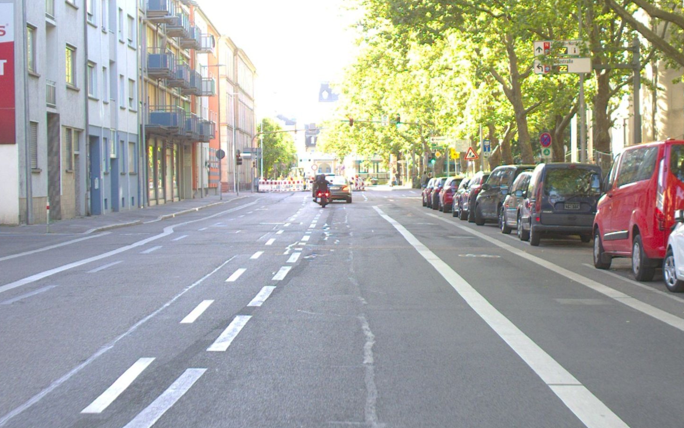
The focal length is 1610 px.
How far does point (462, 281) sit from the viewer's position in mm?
20347

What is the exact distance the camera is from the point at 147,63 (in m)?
71.7

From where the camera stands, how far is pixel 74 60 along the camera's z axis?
5331 centimetres

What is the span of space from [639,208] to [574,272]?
6.33ft

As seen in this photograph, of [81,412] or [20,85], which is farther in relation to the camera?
[20,85]

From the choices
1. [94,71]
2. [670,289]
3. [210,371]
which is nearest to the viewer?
[210,371]

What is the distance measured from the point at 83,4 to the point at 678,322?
1653 inches

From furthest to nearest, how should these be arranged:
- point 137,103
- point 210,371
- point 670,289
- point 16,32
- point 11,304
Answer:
point 137,103, point 16,32, point 670,289, point 11,304, point 210,371

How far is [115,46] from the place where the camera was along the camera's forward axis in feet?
205

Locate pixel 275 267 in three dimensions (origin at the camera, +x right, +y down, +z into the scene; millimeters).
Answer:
(-937, 763, 22909)

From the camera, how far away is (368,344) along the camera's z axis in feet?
44.6

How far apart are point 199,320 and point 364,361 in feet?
11.5

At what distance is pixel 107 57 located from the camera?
6167 cm

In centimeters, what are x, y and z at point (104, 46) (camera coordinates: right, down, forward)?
(-882, -618, 6003)

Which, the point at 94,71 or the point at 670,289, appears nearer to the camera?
the point at 670,289

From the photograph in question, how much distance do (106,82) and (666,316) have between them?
149 feet

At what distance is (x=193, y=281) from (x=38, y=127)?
2788cm

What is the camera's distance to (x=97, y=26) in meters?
58.1

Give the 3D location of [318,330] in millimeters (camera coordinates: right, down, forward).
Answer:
(-214, 1048, 14693)

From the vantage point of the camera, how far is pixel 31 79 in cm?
4643

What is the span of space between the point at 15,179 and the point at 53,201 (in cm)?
282

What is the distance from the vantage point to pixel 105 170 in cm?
5871

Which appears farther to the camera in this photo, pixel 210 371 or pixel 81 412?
pixel 210 371
